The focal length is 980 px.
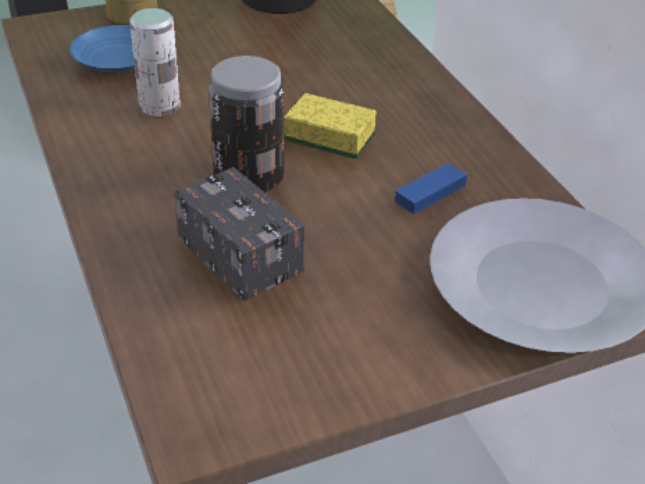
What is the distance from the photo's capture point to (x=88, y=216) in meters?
1.13

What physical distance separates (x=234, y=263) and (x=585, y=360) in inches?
14.54

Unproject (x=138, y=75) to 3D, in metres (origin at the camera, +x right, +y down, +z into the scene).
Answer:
(-0.235, -0.212, 1.255)

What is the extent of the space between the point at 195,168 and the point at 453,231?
332mm

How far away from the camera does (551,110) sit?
59.70 inches

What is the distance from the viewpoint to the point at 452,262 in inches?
41.53

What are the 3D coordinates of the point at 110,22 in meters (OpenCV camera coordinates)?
(-0.321, -0.331, 1.487)

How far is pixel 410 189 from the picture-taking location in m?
1.15

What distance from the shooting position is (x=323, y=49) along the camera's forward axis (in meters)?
1.44

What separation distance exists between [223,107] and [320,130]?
0.17 m

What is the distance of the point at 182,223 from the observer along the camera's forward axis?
3.521ft

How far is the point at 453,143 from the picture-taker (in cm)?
125.7

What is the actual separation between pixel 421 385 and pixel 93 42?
76.5 cm

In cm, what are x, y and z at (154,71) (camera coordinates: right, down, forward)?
(-21.1, -21.5, 124.0)

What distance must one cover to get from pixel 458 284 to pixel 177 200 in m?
0.31

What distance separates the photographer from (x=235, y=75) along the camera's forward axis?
109.1 cm

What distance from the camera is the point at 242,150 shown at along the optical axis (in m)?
1.11
